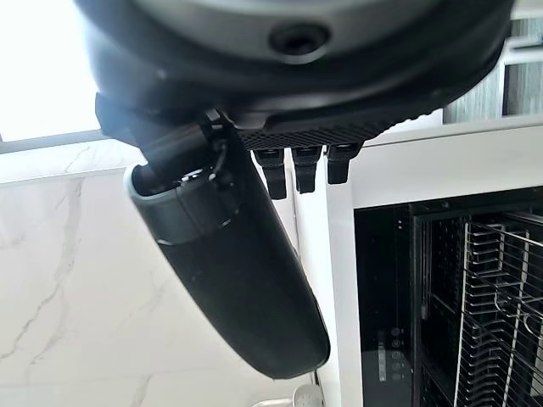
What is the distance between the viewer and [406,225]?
1.393ft

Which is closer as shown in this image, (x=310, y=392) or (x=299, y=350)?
(x=299, y=350)

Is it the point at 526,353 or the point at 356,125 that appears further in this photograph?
the point at 526,353

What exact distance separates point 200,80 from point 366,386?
1.989 ft

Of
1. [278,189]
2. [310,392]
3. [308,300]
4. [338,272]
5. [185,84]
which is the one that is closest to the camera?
[185,84]

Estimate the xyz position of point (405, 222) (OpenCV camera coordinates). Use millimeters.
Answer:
(221, 18, 424)

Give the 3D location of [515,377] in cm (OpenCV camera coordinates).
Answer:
(47.8, 32.8, 49.1)

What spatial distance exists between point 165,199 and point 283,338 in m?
0.052

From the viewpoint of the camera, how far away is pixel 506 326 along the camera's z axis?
466 millimetres

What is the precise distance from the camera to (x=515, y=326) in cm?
46.4

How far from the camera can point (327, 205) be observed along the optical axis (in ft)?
1.255

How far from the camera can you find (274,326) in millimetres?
71

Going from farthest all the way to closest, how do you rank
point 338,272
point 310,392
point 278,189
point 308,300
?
point 310,392 → point 338,272 → point 278,189 → point 308,300

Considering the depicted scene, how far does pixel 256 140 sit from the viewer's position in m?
0.073

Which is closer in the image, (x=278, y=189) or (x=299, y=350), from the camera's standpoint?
(x=299, y=350)

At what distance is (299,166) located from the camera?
5.74 inches

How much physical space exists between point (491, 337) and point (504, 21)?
24.90 inches

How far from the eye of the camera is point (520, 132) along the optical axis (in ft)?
1.279

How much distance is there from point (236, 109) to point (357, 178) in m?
0.377

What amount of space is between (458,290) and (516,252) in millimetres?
110

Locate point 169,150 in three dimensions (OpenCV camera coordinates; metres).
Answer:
(-0.022, -0.013, 0.054)

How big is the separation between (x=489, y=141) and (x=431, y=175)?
98 mm

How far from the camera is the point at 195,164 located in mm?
55
